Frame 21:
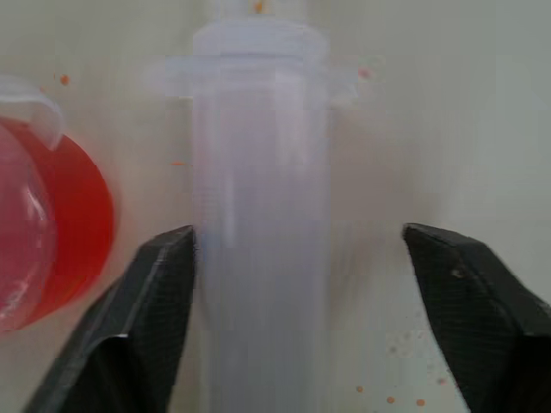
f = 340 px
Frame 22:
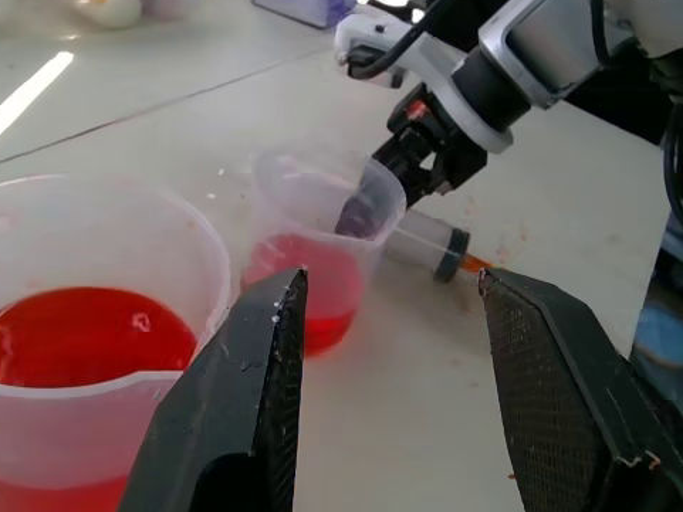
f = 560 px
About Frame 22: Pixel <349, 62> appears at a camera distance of 30 cm.
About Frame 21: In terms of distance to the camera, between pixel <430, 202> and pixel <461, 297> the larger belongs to pixel <430, 202>.
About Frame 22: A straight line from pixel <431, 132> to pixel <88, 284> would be 19 cm long.
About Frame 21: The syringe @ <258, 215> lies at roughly 9 cm from the camera.
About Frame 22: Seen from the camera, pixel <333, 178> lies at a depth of 29 cm.
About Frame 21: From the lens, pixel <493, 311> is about 6 cm away.
